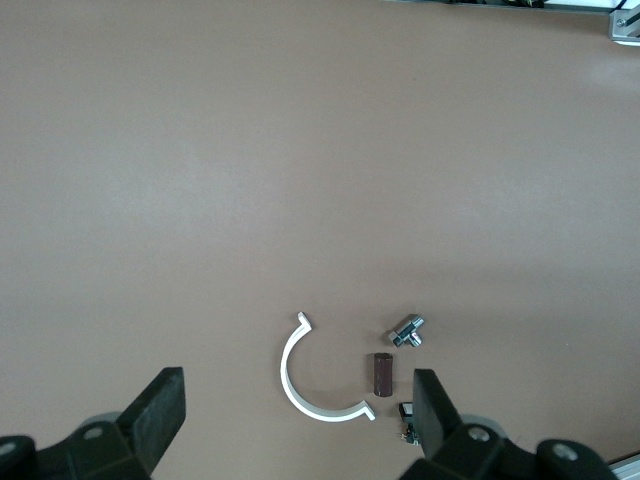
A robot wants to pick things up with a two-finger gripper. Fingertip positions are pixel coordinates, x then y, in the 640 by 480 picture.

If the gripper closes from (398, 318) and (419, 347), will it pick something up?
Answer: Yes

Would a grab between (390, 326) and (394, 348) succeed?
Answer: Yes

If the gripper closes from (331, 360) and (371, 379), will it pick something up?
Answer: No

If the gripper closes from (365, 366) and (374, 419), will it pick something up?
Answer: No

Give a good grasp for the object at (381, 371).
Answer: [[367, 373], [397, 373]]

